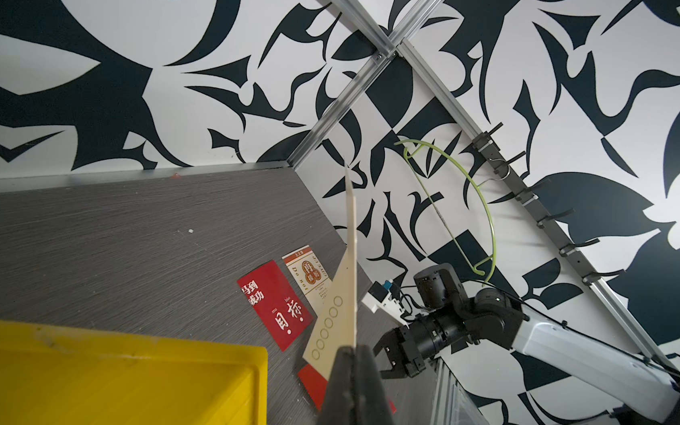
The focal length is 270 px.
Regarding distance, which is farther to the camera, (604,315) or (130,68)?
(604,315)

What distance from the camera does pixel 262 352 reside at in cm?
20.8

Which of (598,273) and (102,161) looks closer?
(102,161)

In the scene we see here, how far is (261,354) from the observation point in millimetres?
206

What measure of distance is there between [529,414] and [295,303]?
748 mm

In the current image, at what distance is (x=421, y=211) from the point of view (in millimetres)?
774

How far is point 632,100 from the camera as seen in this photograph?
20.48 inches

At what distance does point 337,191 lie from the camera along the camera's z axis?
875 mm

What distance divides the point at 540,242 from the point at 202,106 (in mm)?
803

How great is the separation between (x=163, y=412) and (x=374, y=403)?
14.1 centimetres

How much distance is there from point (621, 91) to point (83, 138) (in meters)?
0.953

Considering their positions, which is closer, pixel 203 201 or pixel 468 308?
pixel 468 308

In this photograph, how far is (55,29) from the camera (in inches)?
11.19

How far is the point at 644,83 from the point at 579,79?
0.106 meters

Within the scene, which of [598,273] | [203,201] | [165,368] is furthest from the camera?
[598,273]

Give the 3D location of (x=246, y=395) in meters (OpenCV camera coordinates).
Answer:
(-0.062, 0.114, 0.182)

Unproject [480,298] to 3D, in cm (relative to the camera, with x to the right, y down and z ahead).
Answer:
(22.8, 13.0, 42.8)

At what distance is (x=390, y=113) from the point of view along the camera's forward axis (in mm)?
756

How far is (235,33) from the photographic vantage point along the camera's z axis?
420 mm

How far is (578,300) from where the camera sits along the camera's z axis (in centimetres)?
64.3

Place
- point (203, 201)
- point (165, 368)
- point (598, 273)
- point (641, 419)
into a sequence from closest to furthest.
point (165, 368) < point (641, 419) < point (203, 201) < point (598, 273)

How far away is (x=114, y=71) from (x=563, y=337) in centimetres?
69.7

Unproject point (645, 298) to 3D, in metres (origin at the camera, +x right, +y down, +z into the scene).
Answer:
(0.678, 0.180, 0.573)
